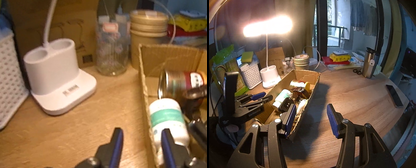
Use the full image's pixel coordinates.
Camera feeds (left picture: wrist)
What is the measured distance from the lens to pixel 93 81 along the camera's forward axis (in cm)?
26.2

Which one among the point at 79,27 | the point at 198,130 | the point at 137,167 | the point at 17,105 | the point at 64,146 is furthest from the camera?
the point at 79,27

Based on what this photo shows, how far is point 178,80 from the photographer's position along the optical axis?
0.588 ft

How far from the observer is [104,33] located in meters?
0.241

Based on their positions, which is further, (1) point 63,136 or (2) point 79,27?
(2) point 79,27

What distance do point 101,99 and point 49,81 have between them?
0.090 meters

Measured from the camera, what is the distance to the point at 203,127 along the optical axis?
0.401 ft

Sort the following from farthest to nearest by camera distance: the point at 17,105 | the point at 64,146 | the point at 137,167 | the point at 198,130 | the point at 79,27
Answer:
the point at 79,27
the point at 17,105
the point at 64,146
the point at 137,167
the point at 198,130

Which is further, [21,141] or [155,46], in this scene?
[155,46]

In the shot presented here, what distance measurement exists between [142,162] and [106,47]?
7.37 inches

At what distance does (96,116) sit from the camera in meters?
0.214

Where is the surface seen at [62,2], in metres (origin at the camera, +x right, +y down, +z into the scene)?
(-0.076, -0.135, 0.225)

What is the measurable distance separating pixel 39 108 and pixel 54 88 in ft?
0.135

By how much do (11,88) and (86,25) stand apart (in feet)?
0.565

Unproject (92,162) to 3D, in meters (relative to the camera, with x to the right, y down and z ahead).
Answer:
(-0.008, 0.043, 0.077)

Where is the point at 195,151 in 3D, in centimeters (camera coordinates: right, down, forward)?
(10.9, 8.3, 14.7)

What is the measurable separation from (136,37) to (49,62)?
0.505ft

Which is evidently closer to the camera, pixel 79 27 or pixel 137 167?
pixel 137 167

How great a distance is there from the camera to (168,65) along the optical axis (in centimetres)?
25.9

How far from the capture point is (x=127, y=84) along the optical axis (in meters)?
0.266

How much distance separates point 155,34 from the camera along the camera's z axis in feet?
0.806

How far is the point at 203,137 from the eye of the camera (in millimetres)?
114
